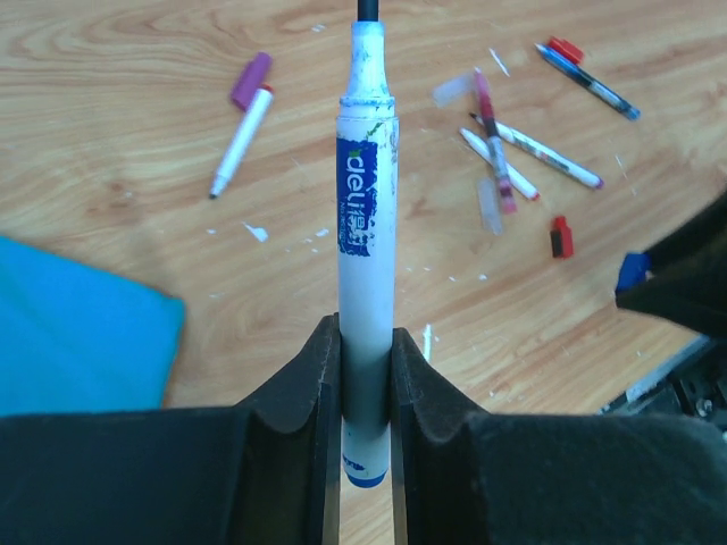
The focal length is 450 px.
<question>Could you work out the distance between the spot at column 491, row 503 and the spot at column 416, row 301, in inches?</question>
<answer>11.1 in</answer>
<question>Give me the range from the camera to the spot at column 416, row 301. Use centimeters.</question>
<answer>31.3 cm</answer>
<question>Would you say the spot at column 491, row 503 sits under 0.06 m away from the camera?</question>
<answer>yes</answer>
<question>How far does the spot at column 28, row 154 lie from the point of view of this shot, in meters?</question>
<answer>0.245 m</answer>
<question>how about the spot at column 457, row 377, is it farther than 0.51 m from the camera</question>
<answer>no</answer>
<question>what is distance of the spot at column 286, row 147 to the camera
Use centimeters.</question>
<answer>29.7 cm</answer>
